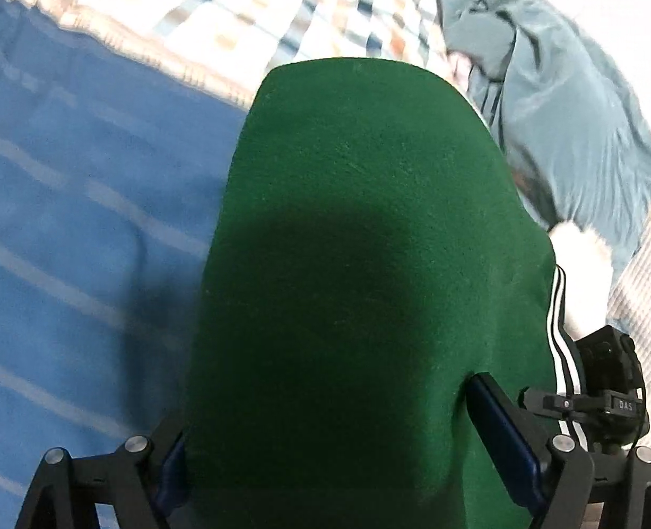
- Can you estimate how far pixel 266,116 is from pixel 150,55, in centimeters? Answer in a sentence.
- The distance of pixel 150,55 from pixel 266,116 is about 26.3 centimeters.
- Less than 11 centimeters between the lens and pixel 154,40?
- Nope
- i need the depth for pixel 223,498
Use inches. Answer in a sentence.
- Pixel 223,498 is at a depth of 2.5 inches.
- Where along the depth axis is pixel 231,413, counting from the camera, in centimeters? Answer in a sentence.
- The z-distance from the camera to pixel 231,413 is 7.0 centimeters.
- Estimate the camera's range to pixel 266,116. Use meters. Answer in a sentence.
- The distance from the camera to pixel 266,116 is 0.092 meters.
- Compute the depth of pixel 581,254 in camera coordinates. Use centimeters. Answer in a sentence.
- In camera coordinates, pixel 581,254 has a depth of 52.9 centimeters.
